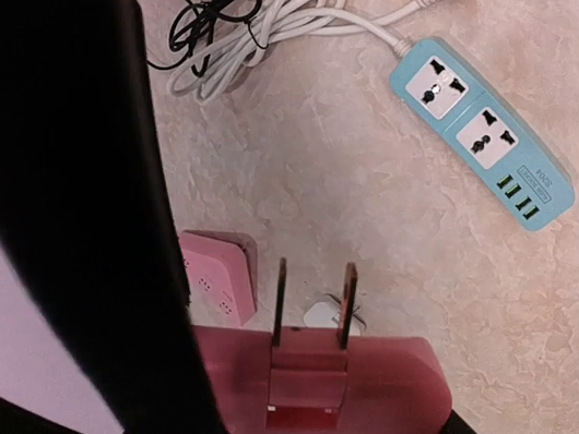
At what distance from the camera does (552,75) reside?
0.713ft

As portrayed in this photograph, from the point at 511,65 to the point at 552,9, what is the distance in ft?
0.178

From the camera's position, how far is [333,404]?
6.8 centimetres

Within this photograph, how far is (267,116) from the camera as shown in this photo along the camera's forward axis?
366 mm

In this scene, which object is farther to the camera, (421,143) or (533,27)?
(421,143)

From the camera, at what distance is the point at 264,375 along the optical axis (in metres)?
0.068

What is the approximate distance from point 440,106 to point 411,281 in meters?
0.185

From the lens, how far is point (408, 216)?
33.6 centimetres

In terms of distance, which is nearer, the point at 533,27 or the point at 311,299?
the point at 533,27

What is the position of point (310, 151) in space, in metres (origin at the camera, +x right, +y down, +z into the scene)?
(0.020, -0.062, 0.360)

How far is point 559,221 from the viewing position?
0.850 feet

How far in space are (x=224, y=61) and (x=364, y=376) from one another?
1.060 ft

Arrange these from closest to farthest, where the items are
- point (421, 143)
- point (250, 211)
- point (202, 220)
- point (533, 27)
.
point (533, 27) < point (421, 143) < point (250, 211) < point (202, 220)

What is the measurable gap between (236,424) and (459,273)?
12.29 inches

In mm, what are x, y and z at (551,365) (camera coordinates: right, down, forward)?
(270, 151, 314)

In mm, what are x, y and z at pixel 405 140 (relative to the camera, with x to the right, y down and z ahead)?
(96, -64, 305)

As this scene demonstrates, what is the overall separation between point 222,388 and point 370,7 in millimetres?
289

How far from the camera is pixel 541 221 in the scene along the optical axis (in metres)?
0.241

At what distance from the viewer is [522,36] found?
217 mm

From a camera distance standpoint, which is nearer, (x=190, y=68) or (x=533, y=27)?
(x=533, y=27)

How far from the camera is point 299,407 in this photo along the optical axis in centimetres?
6.8

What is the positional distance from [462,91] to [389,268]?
0.644 feet

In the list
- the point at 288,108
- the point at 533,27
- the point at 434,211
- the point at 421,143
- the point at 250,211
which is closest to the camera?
the point at 533,27
